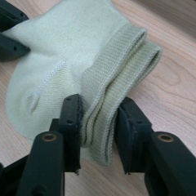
the spot at <28, 41> z-depth	10.4 centimeters.
depth order the ribbed cuff located at <113, 77> vs the spot at <100, 165> - farther	The spot at <100, 165>.
which farther the spot at <175, 114> or the spot at <125, 56>	The spot at <175, 114>.
depth to the spot at <47, 68>	9.9 centimeters.
viewer distance to the spot at <77, 145>	7.0 centimeters.
the spot at <80, 101> z-depth	8.9 centimeters.
